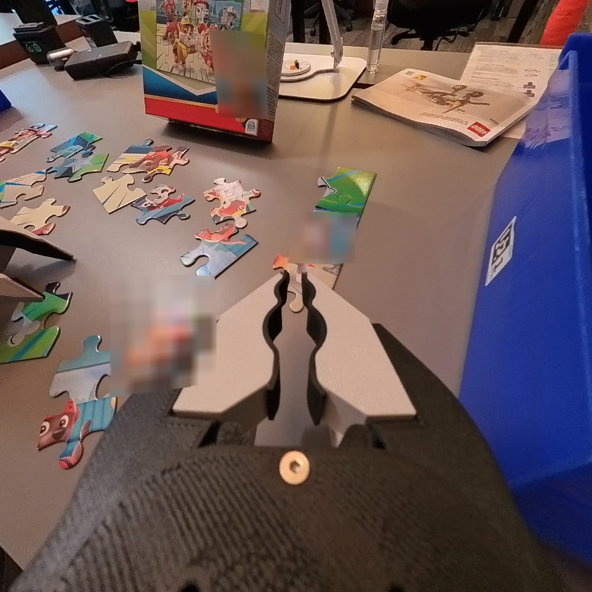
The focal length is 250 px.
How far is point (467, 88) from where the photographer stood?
33.8 centimetres

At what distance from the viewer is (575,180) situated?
3.84 inches

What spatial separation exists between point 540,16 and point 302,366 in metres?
2.365

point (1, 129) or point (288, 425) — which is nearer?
point (288, 425)

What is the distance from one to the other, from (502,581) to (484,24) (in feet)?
13.620

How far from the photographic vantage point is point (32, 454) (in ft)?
0.501

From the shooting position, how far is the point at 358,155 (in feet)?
0.961

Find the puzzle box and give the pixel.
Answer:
(208,70)

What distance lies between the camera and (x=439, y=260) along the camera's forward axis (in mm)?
207

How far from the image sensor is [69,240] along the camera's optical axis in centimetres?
25.2

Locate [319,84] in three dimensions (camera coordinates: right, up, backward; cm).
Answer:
(3.7, 33.3, -39.2)

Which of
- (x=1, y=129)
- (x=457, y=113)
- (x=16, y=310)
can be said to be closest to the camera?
(x=16, y=310)

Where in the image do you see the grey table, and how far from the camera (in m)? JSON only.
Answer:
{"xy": [416, 224], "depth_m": 0.230}

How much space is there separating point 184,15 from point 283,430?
1.405ft

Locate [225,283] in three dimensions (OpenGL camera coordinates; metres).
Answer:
(-0.059, 0.010, -0.211)

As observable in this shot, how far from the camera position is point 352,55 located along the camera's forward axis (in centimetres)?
45.8

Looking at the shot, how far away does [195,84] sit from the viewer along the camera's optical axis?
0.298 metres

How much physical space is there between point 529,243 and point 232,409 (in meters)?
0.158

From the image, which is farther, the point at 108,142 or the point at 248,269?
the point at 108,142

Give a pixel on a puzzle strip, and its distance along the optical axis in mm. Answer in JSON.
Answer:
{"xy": [347, 189], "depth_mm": 263}
